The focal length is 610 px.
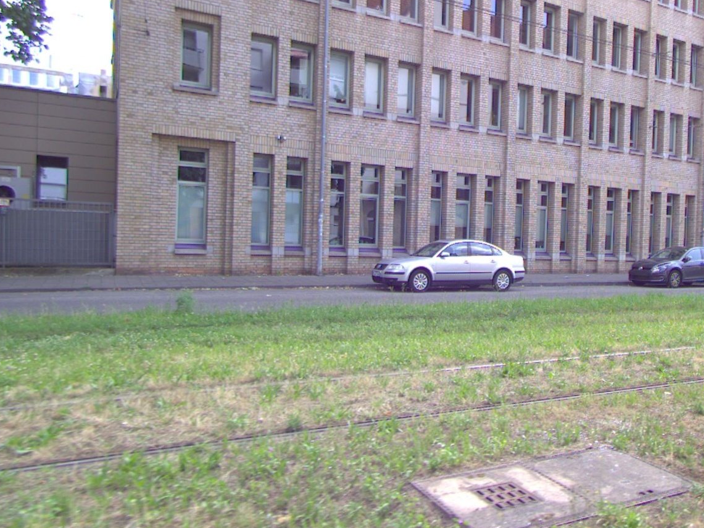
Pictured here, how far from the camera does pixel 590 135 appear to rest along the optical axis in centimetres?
2463

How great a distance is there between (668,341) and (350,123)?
1401 cm

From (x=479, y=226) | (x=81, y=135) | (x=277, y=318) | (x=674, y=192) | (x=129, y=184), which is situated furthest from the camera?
(x=674, y=192)

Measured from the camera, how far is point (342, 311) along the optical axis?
412 inches

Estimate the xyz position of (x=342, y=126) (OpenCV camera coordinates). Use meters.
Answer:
(-0.25, -4.37, 20.15)

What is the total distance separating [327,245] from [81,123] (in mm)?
8414

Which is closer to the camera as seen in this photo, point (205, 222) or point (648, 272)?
point (205, 222)

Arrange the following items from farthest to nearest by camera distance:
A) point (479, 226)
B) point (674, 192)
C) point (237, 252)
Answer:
point (674, 192), point (479, 226), point (237, 252)

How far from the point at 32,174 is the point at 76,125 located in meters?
1.93

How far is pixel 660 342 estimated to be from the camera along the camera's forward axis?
806cm

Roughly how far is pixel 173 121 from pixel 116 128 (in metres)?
1.48

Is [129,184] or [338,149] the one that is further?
[338,149]

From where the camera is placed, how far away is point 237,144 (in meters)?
18.8

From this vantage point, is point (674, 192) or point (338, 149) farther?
point (674, 192)

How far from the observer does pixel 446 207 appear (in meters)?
21.8

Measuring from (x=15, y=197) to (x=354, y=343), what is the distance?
15.5m

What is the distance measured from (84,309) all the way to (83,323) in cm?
102

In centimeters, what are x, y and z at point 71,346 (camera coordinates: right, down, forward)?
(-302, 87, 721)

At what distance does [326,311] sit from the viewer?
10.3 m

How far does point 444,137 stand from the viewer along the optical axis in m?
21.6

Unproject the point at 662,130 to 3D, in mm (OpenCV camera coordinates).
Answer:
(14142, -5825, 25802)

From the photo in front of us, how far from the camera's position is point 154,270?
18499 mm

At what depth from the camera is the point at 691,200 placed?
26705 mm
